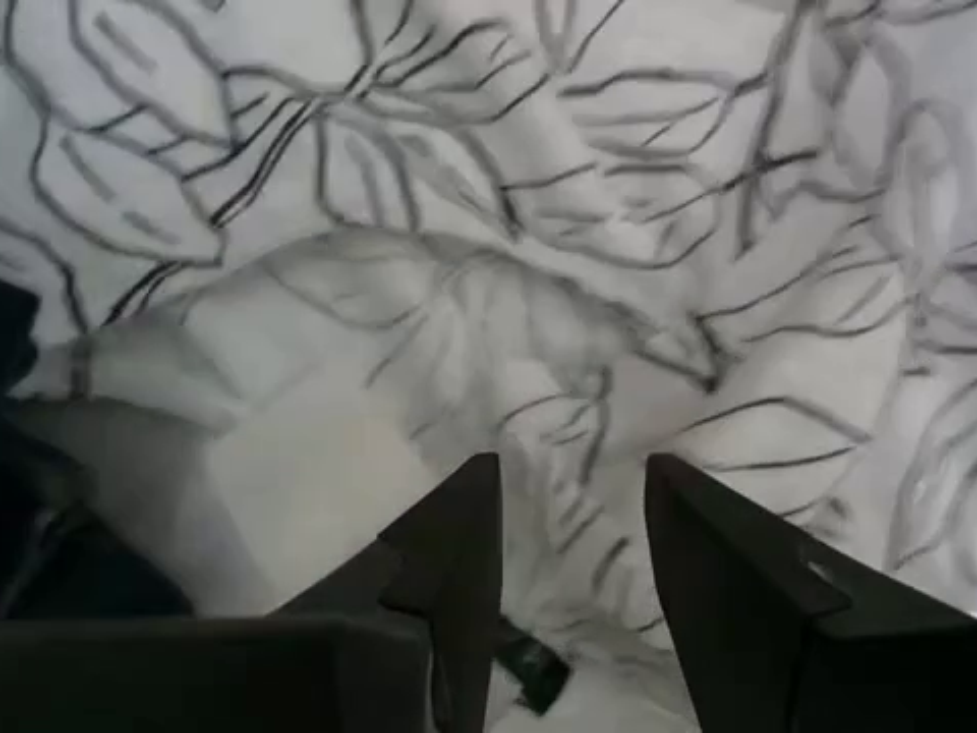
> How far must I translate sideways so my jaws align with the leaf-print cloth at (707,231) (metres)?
right 0.037
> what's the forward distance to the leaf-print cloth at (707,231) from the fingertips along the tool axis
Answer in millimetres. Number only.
67
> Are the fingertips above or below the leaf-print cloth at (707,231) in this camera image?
below
